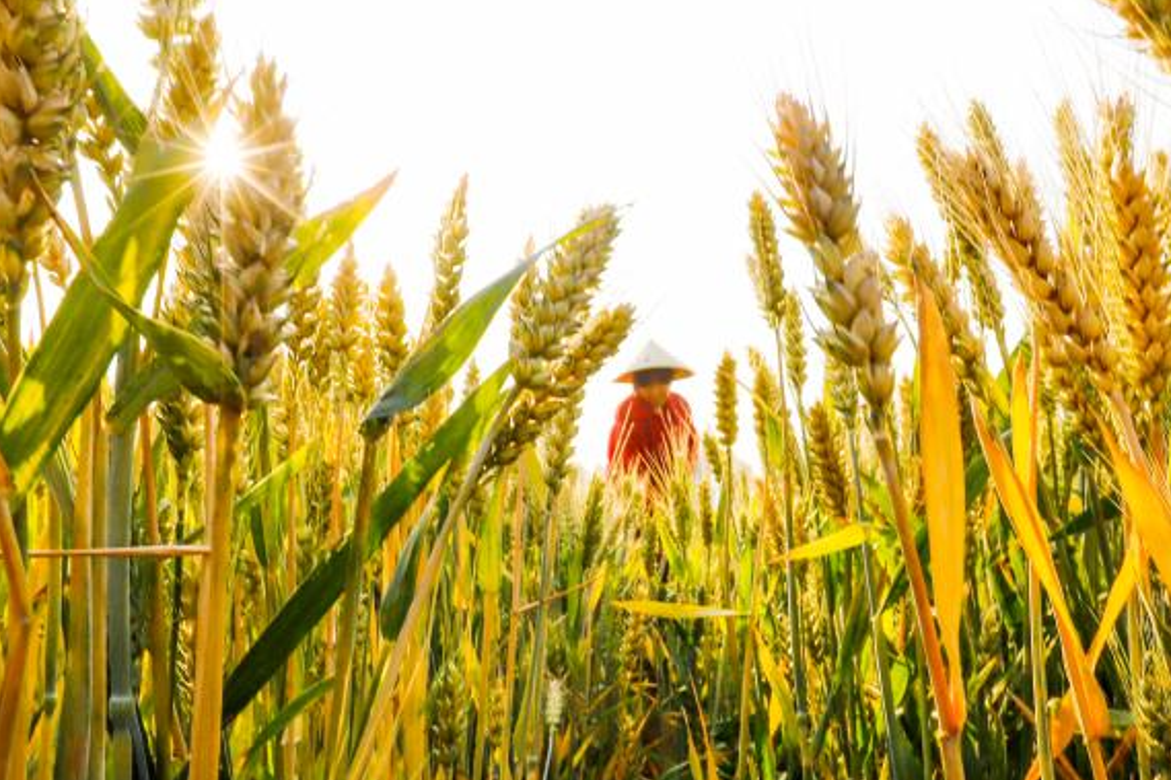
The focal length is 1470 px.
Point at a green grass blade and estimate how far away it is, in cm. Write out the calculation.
Position in the image: (338, 560)
Edges: (225, 719), (507, 365)
Apparent span = √((507 − 225)² + (719 − 365)²) = 453 px
Real span ≈ 15.2 cm
Depth = focal length × real span / apparent span = 1470 × 15.2 / 453 = 49.3 cm
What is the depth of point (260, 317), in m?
0.384
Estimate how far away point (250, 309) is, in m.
0.386
